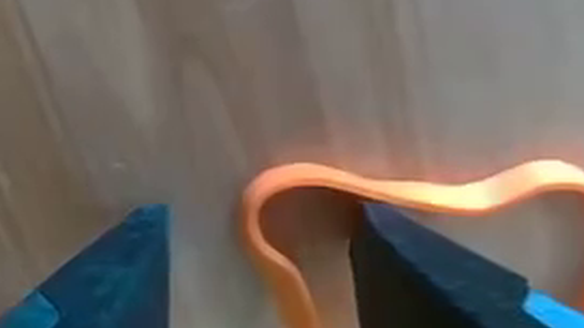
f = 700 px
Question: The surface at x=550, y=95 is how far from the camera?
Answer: I'd estimate 11.2 cm.

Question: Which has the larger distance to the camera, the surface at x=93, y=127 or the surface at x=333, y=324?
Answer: Farther: the surface at x=333, y=324

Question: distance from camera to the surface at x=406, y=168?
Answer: 11.2 cm or so.

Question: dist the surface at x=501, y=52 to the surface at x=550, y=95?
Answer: Straight line: 1.1 cm.

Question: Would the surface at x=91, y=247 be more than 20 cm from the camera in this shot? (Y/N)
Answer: N

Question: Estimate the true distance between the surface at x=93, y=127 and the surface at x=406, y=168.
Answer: I get 4.9 cm.

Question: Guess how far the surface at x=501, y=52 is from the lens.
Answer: That's 10.7 cm.

